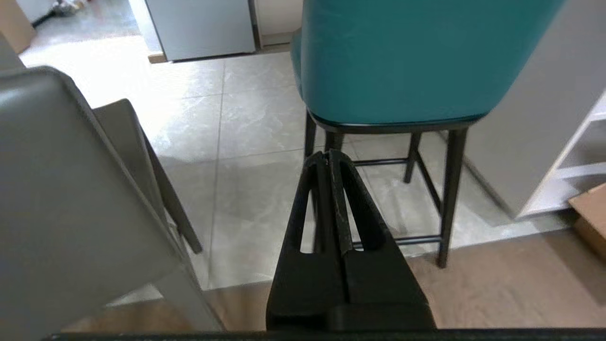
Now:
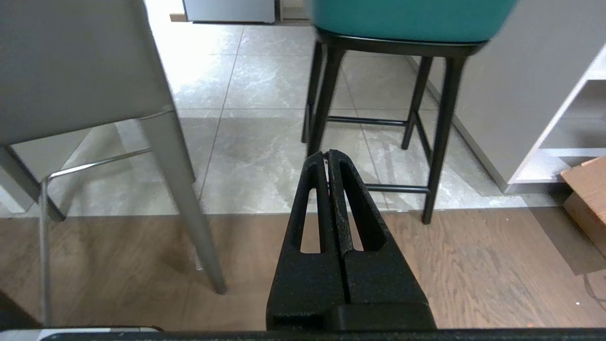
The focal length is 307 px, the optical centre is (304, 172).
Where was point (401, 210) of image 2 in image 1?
[415, 255]
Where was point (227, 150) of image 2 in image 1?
[229, 209]
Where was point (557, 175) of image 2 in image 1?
[566, 202]
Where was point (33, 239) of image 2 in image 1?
out of view
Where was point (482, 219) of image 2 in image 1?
[496, 254]
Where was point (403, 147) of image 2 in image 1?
[406, 180]
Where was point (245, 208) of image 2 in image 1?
[258, 276]
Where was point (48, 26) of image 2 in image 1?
[48, 254]
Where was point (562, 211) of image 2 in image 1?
[574, 234]
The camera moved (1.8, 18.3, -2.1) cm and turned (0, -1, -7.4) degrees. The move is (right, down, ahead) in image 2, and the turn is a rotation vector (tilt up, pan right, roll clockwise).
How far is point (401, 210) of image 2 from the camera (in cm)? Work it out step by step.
In image 1: (415, 255)
Lens distortion: small
Corrected for the turn = (415, 255) rotated by (0, 1, 7.4) degrees = (409, 270)
Parallax in y = 270 - 210 = 60 px
Pixels from centre = 270 - 172 = 98 px
Depth = (focal length × move down - pixels from centre × move ahead) / parallax = (307 × 18.3 - 98 × (-2.1)) / 60 = (5618.1 - (-205.8)) / 60 = 5823.9 / 60 = 97.1 cm
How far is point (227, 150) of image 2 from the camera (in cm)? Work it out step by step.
In image 1: (229, 209)
Lens distortion: small
Corrected for the turn = (229, 209) rotated by (0, 1, 7.4) degrees = (231, 199)
Parallax in y = 199 - 150 = 49 px
Pixels from centre = 199 - 172 = 27 px
Depth = (focal length × move down - pixels from centre × move ahead) / parallax = (307 × 18.3 - 27 × (-2.1)) / 49 = (5618.1 - (-56.7)) / 49 = 5674.8 / 49 = 115.8 cm
